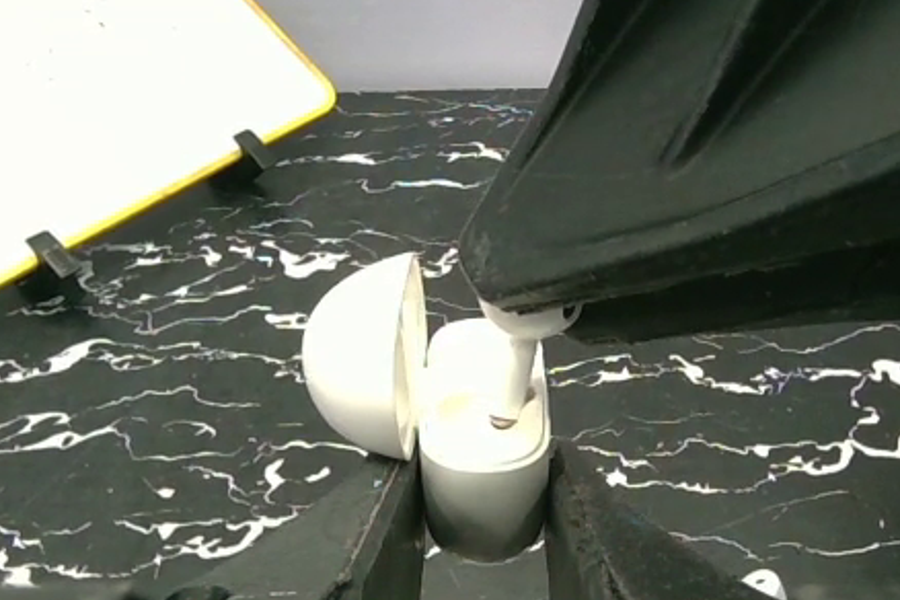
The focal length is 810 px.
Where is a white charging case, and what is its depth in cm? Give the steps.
Position in the image: (397, 393)
Endpoints: (341, 284), (542, 504)
Span in the image = √((542 − 341)² + (504 − 284)²) = 298 px
Actual span ≈ 4.7 cm
Depth = focal length × actual span ÷ span in the image = 810 × 4.7 ÷ 298 = 12.8 cm
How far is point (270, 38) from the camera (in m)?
0.584
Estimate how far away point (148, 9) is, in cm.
54.8
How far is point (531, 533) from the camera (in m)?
0.129
